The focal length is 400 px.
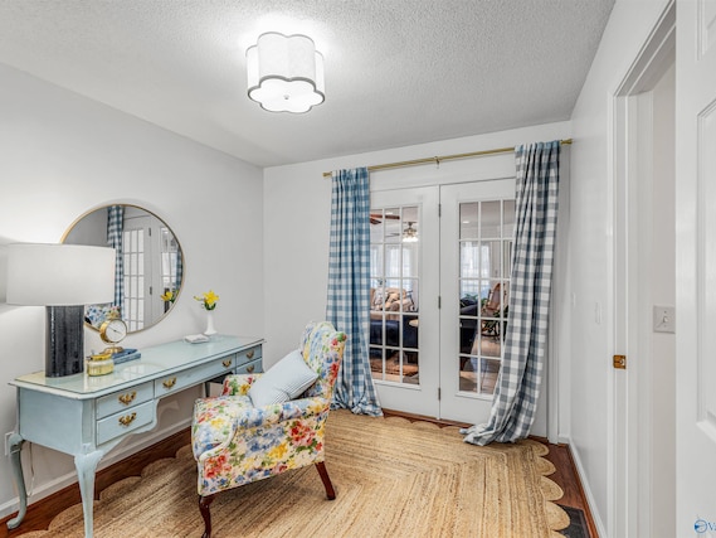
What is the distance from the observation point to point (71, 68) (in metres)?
2.10

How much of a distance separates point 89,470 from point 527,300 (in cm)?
285

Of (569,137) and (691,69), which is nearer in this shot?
(691,69)

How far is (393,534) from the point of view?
1.97 meters

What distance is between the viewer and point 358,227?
363 centimetres

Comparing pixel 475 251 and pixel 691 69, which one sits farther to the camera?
pixel 475 251

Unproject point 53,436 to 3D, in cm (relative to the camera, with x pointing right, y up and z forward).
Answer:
(-148, -81, 188)

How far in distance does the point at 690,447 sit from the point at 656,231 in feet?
3.58

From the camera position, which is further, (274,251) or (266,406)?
(274,251)

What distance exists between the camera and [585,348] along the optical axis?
2.39 meters

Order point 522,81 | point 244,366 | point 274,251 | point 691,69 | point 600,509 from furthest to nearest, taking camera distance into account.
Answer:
point 274,251, point 244,366, point 522,81, point 600,509, point 691,69

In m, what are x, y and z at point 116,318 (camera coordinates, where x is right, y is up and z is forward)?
(-1.62, -0.33, 2.60)

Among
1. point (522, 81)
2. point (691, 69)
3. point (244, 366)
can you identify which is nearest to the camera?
point (691, 69)

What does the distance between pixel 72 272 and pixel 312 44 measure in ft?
5.23

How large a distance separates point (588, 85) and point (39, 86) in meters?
3.12

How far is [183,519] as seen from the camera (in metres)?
2.05

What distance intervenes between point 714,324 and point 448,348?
105 inches

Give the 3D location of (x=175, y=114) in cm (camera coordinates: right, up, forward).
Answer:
(-127, 108, 272)

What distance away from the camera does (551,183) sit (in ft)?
9.64

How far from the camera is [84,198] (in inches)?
96.2

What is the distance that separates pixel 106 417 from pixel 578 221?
2.95 meters

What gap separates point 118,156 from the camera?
2.66 meters

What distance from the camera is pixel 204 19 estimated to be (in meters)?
1.71
